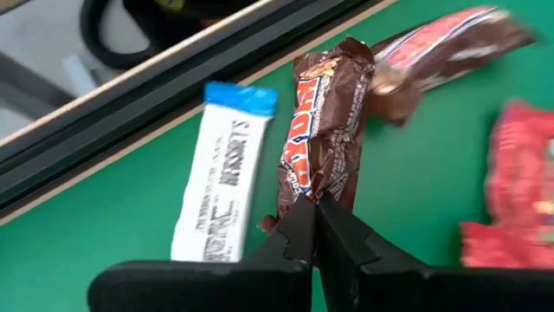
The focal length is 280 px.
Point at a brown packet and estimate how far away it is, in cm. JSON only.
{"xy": [318, 169], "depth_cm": 10.3}
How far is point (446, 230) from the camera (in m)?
0.13
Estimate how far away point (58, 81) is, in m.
0.94
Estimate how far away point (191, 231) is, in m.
0.12
